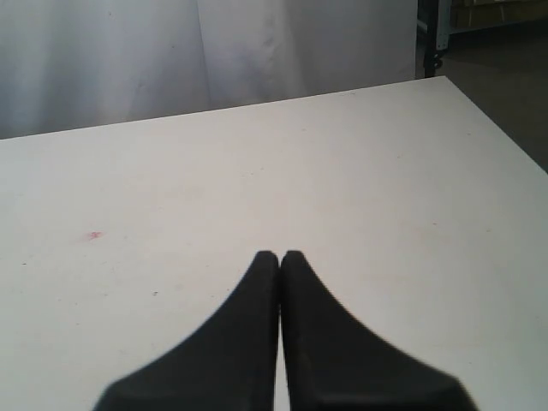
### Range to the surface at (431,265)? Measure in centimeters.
Approximately 35.6 centimeters.

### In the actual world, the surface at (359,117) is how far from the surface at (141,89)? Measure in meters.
Approximately 0.439 meters.

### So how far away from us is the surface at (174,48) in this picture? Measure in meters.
Approximately 0.775 meters.

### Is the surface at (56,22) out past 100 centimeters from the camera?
No.

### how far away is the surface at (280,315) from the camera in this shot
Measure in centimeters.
Approximately 10.7 centimeters.

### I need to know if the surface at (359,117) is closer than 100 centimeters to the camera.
Yes.

